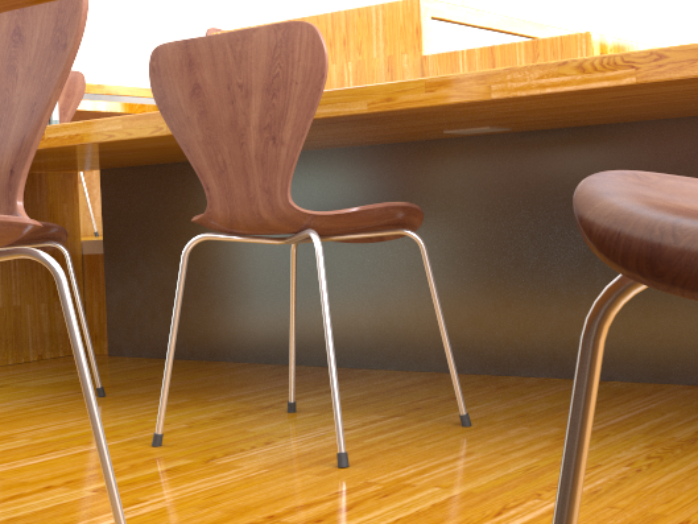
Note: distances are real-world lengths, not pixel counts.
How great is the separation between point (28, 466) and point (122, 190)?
63.2 inches

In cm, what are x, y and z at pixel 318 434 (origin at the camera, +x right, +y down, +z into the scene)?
(-5, 30, 208)

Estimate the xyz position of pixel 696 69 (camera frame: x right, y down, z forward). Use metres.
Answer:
(0.49, -0.27, 1.63)

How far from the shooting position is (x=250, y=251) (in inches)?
124

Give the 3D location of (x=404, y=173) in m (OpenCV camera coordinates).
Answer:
(0.13, -0.21, 2.83)

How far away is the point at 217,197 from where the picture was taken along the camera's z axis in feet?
6.49

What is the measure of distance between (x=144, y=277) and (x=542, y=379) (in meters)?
1.31

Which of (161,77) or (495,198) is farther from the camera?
(495,198)

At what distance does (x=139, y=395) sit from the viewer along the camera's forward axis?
2.68 m

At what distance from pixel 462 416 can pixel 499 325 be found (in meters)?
0.64

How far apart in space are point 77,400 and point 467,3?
3690 millimetres

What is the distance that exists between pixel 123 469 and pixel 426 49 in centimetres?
159

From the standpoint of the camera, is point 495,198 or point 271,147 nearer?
point 271,147

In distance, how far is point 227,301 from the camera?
3.21m

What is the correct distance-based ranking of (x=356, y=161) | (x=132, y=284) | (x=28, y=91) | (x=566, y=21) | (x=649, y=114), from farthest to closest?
(x=566, y=21), (x=132, y=284), (x=356, y=161), (x=649, y=114), (x=28, y=91)

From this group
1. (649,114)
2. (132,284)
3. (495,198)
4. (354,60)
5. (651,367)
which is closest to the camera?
(649,114)

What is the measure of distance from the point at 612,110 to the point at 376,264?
35.8 inches

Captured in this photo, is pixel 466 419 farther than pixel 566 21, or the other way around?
pixel 566 21

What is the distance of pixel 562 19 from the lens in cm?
746

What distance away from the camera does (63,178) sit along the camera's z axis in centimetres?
356

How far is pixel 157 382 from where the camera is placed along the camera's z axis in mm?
2886

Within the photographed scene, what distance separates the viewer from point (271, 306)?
10.2ft

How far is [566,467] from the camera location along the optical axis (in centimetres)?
56
